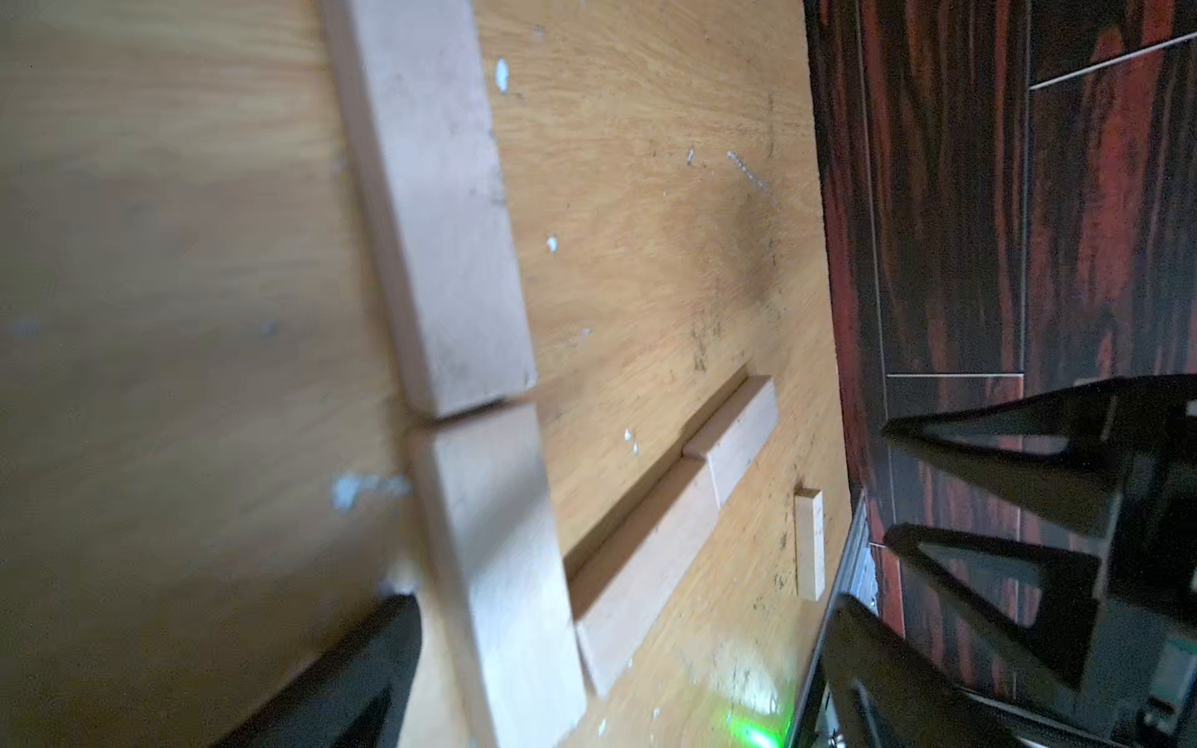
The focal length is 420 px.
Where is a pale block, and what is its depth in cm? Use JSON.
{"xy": [475, 458], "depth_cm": 9.8}
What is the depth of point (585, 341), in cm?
14.3
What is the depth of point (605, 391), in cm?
15.2
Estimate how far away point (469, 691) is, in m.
0.11
